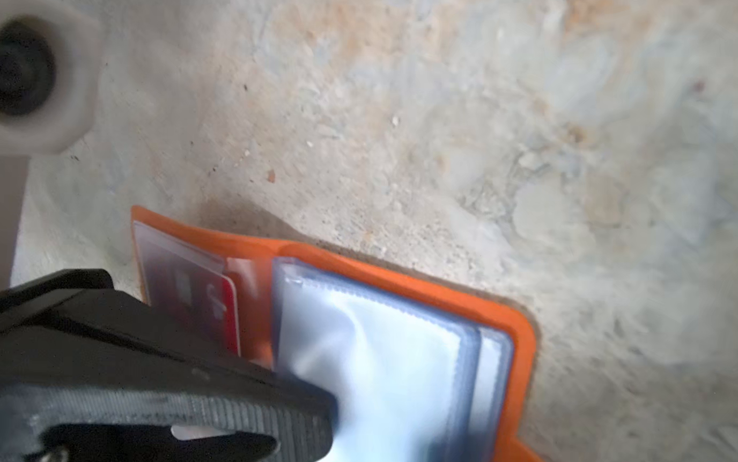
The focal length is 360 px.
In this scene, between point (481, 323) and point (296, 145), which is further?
point (296, 145)

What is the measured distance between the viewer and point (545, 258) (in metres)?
0.07

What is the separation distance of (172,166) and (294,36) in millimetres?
76

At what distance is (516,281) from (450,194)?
24 mm

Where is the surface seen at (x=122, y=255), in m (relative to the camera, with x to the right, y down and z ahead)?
(-0.121, 0.013, 0.194)

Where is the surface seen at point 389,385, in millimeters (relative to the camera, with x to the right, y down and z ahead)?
(6, 38, 90)

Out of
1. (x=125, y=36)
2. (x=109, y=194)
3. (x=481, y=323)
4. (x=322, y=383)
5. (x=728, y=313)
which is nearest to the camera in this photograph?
(x=728, y=313)

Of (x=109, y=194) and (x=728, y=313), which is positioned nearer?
(x=728, y=313)

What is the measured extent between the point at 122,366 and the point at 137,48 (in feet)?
0.37

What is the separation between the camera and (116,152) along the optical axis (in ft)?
0.58

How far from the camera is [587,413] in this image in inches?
2.69

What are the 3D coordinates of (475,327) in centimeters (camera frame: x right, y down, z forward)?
(2.5, 2.1, 7.9)

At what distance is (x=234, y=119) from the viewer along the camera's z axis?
12.5 cm

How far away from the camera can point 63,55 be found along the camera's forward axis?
0.313ft

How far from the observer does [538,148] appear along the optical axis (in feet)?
0.23

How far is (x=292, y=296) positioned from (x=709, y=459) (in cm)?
9.9

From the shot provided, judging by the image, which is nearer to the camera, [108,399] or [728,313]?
[728,313]

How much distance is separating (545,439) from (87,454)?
0.11 metres

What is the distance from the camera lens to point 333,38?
0.319 feet

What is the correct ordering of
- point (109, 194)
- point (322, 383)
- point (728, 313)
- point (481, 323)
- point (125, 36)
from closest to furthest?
point (728, 313), point (481, 323), point (322, 383), point (125, 36), point (109, 194)

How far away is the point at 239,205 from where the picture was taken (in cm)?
13.0

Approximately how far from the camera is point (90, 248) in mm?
215
